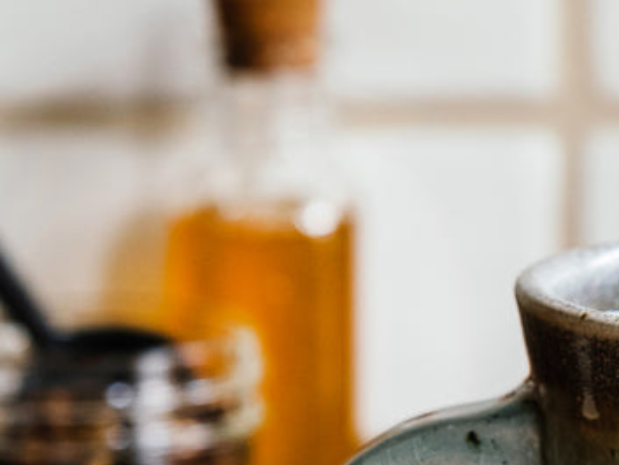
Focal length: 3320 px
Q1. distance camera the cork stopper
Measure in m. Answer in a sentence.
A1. That's 0.732 m.

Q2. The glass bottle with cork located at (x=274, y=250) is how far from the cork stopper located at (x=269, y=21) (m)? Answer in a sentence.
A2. The distance is about 0.055 m.

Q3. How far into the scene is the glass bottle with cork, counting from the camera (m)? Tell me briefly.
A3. Close to 0.758 m.

